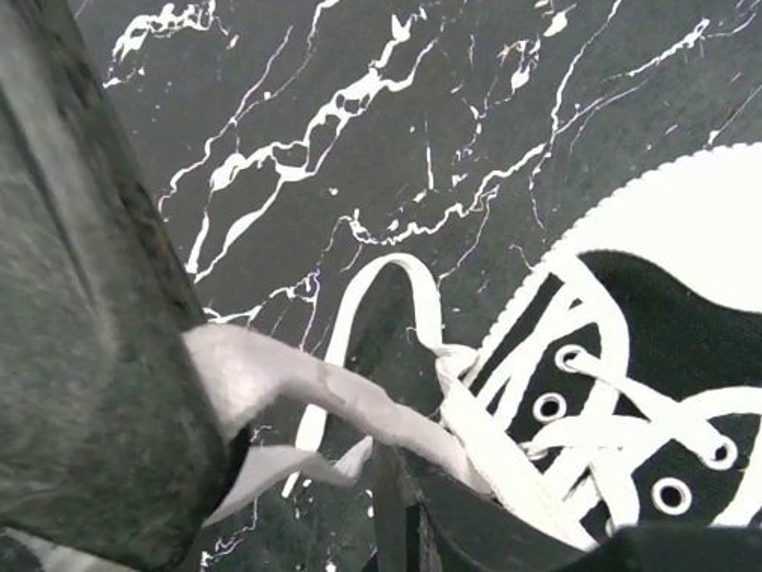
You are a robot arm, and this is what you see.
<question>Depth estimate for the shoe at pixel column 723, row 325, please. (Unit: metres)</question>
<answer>0.16 metres</answer>
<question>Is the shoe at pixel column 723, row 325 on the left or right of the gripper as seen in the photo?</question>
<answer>right</answer>
